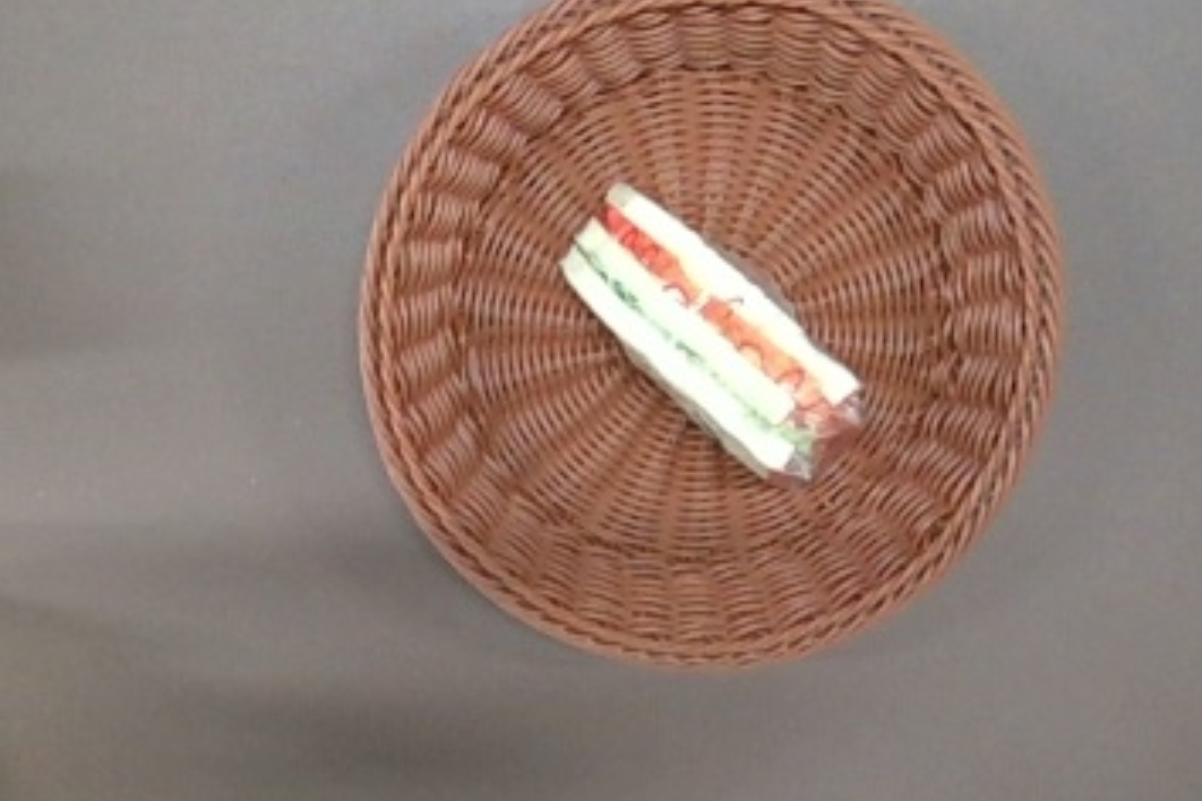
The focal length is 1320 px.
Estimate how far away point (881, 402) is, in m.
0.595
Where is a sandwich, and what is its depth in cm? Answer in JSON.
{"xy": [707, 337], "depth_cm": 51.0}
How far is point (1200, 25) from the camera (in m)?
0.562
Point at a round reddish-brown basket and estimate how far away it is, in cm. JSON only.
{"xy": [538, 487], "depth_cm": 61.1}
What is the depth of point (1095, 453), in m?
0.612
